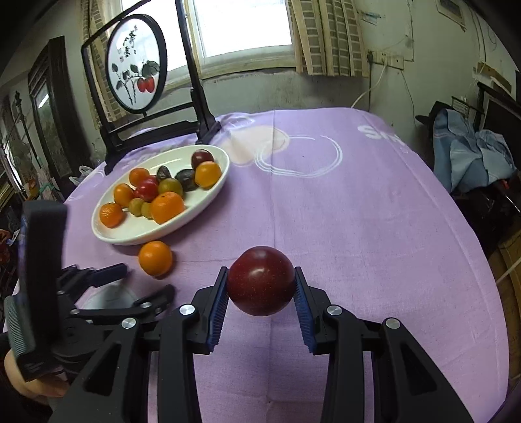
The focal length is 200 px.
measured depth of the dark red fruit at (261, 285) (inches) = 3.7
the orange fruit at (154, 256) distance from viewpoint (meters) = 0.184
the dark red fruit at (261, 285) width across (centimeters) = 3.8
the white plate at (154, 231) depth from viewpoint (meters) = 0.197
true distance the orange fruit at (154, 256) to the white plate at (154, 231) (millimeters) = 29
